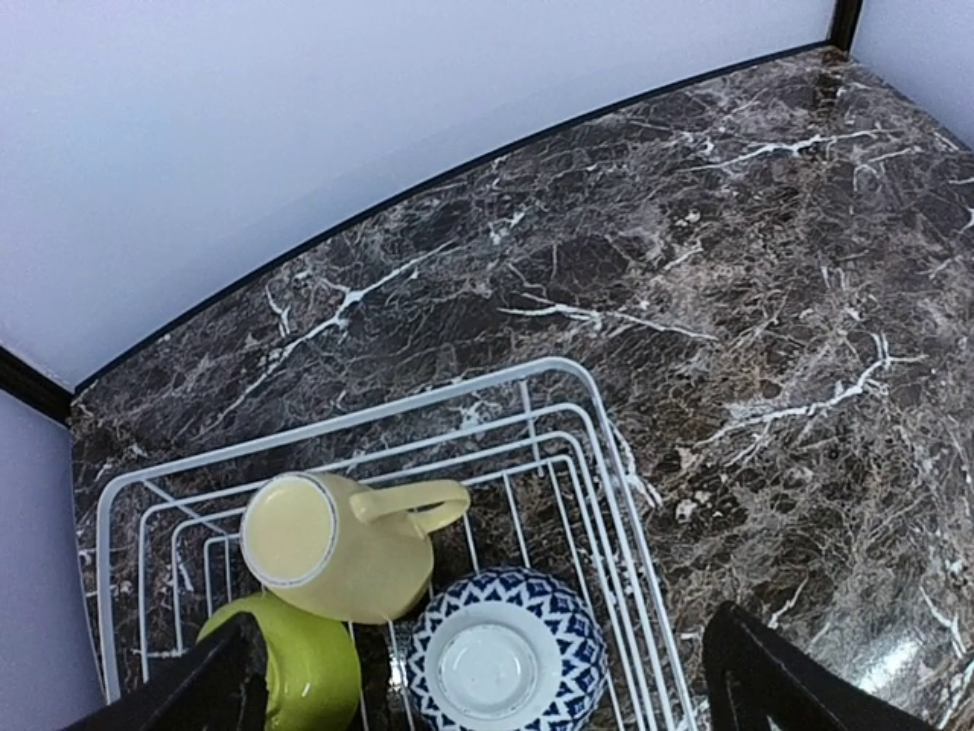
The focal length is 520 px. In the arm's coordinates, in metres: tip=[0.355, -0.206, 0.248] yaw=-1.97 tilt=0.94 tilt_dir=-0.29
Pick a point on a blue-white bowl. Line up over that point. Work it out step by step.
Blue-white bowl: at (509, 646)
Going straight down, the gripper lands at: (534, 638)
Error right in the picture ≈ -0.012 m
Error up in the picture ≈ -0.004 m
Picture right, in the arm's axes = (cos(yaw), sin(yaw)) = (cos(-1.97), sin(-1.97)) = (-0.389, -0.921)
Picture up, in the arm's axes = (-sin(yaw), cos(yaw)) = (0.921, -0.389)
Move = error right × picture right + error up × picture up = -0.012 × (-0.389, -0.921) + (-0.004) × (0.921, -0.389) = (0.001, 0.013) m
Goal = tip + move = (0.355, -0.206) + (0.001, 0.013) = (0.356, -0.193) m
Length of the move = √(0.001² + 0.013²) = 0.013 m
Lined up to begin with (within 0.02 m)? 0.013 < 0.02, so yes
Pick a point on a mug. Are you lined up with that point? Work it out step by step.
Mug: at (340, 547)
Going straight down, the gripper lands at: (534, 638)
Error right in the picture ≈ -0.082 m
Error up in the picture ≈ 0.039 m
Picture right, in the arm's axes = (cos(yaw), sin(yaw)) = (cos(-1.97), sin(-1.97)) = (-0.389, -0.921)
Picture up, in the arm's axes = (-sin(yaw), cos(yaw)) = (0.921, -0.389)
Move = error right × picture right + error up × picture up = -0.082 × (-0.389, -0.921) + 0.039 × (0.921, -0.389) = (0.068, 0.060) m
Goal = tip + move = (0.355, -0.206) + (0.068, 0.060) = (0.423, -0.146) m
Length of the move = √(0.068² + 0.060²) = 0.091 m
Lined up (within 0.02 m)? 0.091 ≥ 0.02, so no
